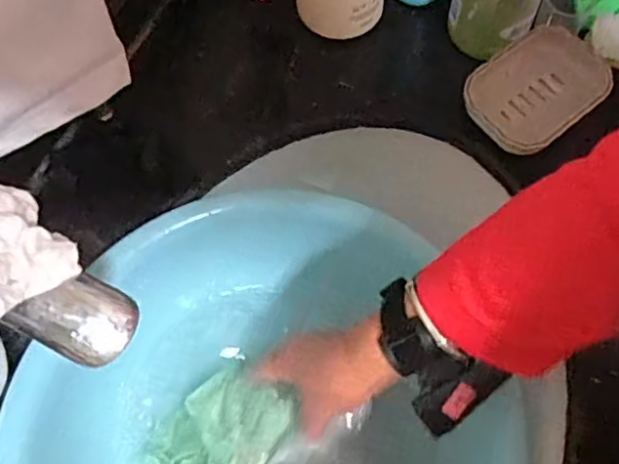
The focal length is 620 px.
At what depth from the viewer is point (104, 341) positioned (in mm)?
353

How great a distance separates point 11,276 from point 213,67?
0.270m

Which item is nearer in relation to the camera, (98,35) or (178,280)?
(98,35)

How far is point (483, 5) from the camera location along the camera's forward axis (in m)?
0.489

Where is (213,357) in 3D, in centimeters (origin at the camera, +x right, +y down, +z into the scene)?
(-8.0, 10.5, 55.5)

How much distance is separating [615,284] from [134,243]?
33.5cm

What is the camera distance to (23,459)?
0.454 meters

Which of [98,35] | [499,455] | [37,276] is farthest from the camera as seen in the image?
[499,455]

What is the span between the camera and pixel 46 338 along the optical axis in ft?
1.134

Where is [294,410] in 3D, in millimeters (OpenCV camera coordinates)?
(-9, 136, 495)

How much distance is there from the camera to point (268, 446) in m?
0.499

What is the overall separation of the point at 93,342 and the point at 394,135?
0.282 metres

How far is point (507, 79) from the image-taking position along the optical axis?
507 millimetres

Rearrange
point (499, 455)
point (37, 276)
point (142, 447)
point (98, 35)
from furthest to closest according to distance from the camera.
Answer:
point (142, 447) > point (499, 455) > point (98, 35) > point (37, 276)

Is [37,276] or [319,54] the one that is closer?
[37,276]

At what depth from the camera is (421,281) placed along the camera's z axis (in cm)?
38.1

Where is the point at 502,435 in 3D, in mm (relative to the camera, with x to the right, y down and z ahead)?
(150, 154, 473)

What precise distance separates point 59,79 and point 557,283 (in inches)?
12.95

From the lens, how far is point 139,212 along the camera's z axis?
50.5 centimetres

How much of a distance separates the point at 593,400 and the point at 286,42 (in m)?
0.372

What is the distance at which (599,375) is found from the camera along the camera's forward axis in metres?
0.426

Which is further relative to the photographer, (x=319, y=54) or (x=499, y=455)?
(x=319, y=54)
